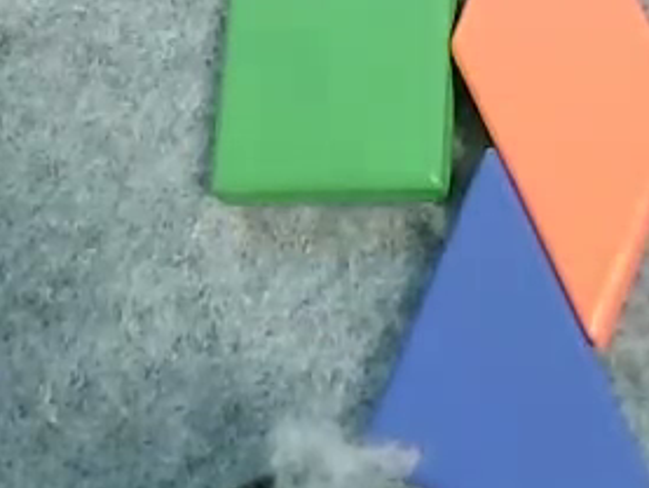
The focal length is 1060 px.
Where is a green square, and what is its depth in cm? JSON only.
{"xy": [336, 83], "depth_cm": 15.6}
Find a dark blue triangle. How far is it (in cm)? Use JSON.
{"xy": [518, 411], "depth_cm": 13.8}
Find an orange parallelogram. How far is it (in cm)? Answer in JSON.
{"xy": [577, 153], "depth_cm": 14.2}
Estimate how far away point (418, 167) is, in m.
0.149
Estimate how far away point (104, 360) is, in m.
0.171
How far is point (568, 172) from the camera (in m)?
0.142
